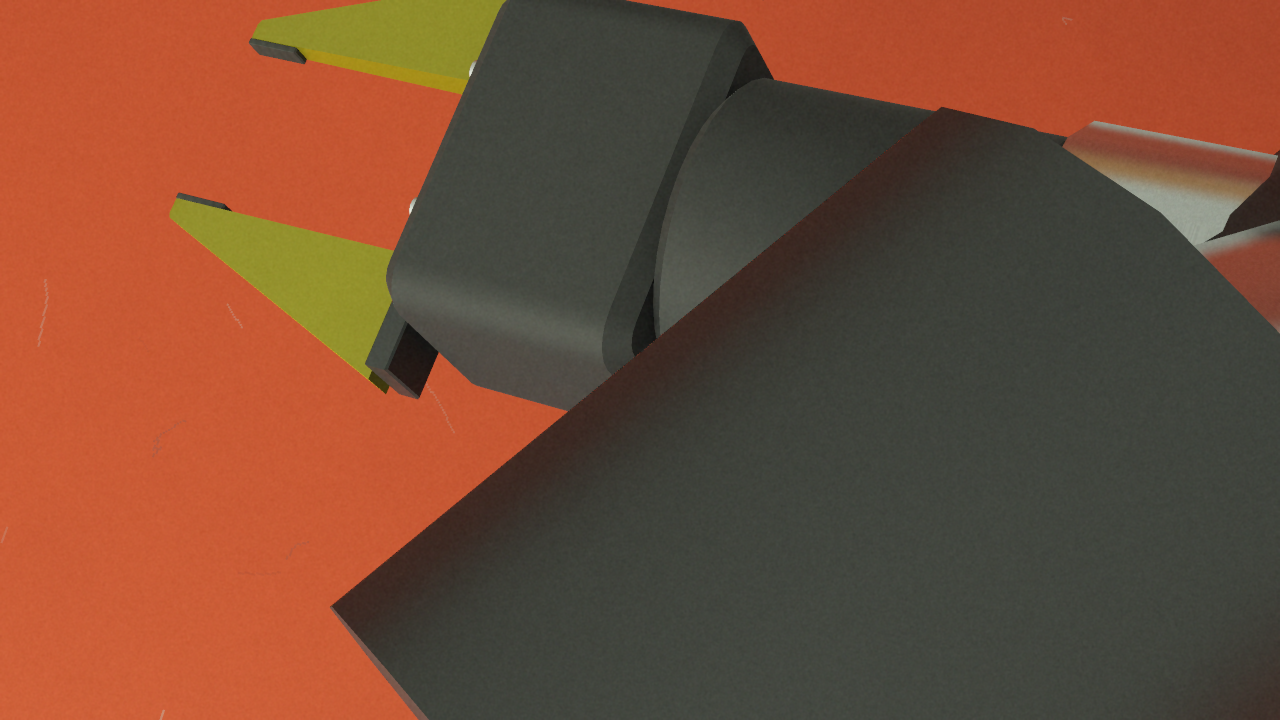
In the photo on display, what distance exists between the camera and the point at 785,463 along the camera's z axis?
26.4 cm

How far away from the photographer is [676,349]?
11.37 inches

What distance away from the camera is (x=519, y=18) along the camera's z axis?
46.1 cm

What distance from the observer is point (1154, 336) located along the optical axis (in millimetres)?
266

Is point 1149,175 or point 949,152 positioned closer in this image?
point 949,152

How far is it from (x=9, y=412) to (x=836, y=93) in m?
0.328

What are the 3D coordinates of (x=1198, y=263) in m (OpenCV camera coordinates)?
(0.070, -0.012, 0.269)

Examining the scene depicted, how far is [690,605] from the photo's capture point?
0.256 m

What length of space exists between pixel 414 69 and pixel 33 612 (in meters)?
0.241

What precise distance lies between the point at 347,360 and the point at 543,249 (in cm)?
6.1

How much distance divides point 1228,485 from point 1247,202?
0.437 ft

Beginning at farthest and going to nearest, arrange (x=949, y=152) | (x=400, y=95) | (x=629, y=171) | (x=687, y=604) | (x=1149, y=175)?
(x=400, y=95) > (x=629, y=171) > (x=1149, y=175) > (x=949, y=152) > (x=687, y=604)

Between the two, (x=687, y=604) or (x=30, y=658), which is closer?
(x=687, y=604)

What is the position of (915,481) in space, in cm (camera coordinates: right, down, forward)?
(3.4, 1.5, 26.0)

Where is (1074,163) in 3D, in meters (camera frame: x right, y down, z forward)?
(0.057, -0.026, 0.279)

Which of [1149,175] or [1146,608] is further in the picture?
[1149,175]

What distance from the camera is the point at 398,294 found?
44.8 cm

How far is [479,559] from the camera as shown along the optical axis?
272 mm

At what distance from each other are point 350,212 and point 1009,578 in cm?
44.9

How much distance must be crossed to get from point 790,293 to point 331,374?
39.6 centimetres

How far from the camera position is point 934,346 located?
26.8 cm

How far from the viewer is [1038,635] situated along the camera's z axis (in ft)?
0.847

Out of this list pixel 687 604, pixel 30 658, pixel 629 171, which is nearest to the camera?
pixel 687 604
